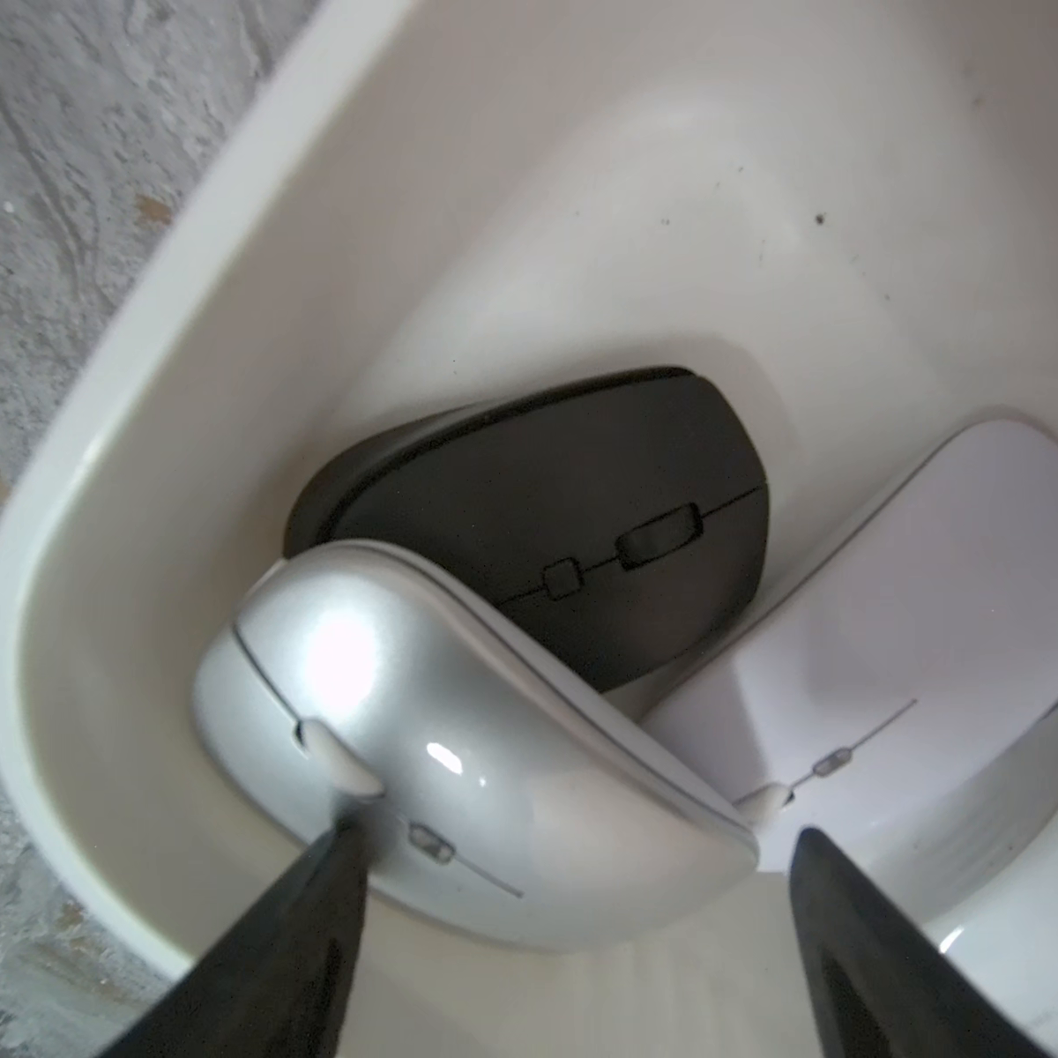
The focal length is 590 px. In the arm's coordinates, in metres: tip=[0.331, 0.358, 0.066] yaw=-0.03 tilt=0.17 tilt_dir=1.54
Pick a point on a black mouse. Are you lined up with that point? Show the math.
Black mouse: at (585, 497)
Where the gripper would land: (583, 859)
Offset right in the picture ≈ -0.001 m
Offset up in the picture ≈ 0.050 m
Picture right, in the arm's axes = (cos(yaw), sin(yaw)) = (cos(-0.03), sin(-0.03)) = (1.000, -0.030)
Picture up, in the arm's axes = (-sin(yaw), cos(yaw)) = (0.030, 1.000)
Move = offset right × picture right + offset up × picture up = -0.001 × (1.000, -0.030) + 0.050 × (0.030, 1.000) = (0.001, 0.050) m
Target = tip + move = (0.331, 0.358) + (0.001, 0.050) = (0.332, 0.408) m
Length of the move = √(0.001² + 0.050²) = 0.050 m
Lined up (within 0.02 m)? 0.050 ≥ 0.02, so no
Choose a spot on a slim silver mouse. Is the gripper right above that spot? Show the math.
Slim silver mouse: at (385, 707)
Where the gripper would land: (583, 859)
Offset right in the picture ≈ -0.029 m
Offset up in the picture ≈ 0.028 m
Picture right, in the arm's axes = (cos(yaw), sin(yaw)) = (cos(-0.03), sin(-0.03)) = (1.000, -0.030)
Picture up, in the arm's axes = (-sin(yaw), cos(yaw)) = (0.030, 1.000)
Move = offset right × picture right + offset up × picture up = -0.029 × (1.000, -0.030) + 0.028 × (0.030, 1.000) = (-0.028, 0.029) m
Target = tip + move = (0.331, 0.358) + (-0.028, 0.029) = (0.303, 0.387) m
Length of the move = √((-0.028)² + 0.029²) = 0.040 m
Lined up (within 0.02 m)? 0.040 ≥ 0.02, so no
